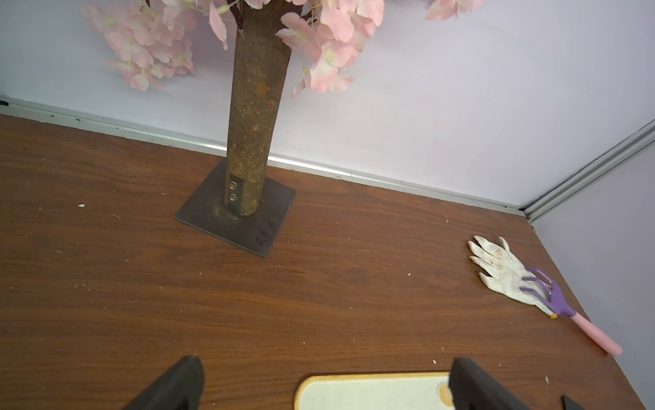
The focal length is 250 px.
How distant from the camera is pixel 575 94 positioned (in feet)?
1.510

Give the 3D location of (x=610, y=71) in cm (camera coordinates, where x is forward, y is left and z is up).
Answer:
(43.2, -46.8, 20.8)

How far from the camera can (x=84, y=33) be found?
33.3 centimetres

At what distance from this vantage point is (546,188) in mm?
647

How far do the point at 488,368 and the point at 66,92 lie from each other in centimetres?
75.1

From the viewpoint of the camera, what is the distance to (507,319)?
0.446m

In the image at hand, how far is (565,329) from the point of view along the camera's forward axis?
0.479 metres

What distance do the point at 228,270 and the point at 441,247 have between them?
393mm

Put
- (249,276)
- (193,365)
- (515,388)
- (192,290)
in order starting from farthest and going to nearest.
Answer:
(515,388)
(249,276)
(192,290)
(193,365)

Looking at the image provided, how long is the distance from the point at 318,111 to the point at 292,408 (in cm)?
40.2

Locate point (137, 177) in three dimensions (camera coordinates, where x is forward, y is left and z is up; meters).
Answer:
(0.377, 0.286, 0.037)

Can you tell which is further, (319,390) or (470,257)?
(470,257)

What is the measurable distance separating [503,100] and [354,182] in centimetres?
29.5

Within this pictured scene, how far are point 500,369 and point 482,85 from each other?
42.8 cm

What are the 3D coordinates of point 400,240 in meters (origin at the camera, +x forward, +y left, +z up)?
(0.472, -0.135, -0.063)

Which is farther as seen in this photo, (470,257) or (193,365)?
(470,257)

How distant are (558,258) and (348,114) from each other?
0.632 meters

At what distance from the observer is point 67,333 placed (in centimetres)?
25.0

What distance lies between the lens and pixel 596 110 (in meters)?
0.489

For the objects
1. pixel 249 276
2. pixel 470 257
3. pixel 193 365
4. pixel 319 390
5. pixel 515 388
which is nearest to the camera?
pixel 193 365

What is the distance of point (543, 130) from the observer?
0.514m

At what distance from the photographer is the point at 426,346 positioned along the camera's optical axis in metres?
0.366

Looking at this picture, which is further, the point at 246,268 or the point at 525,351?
the point at 525,351
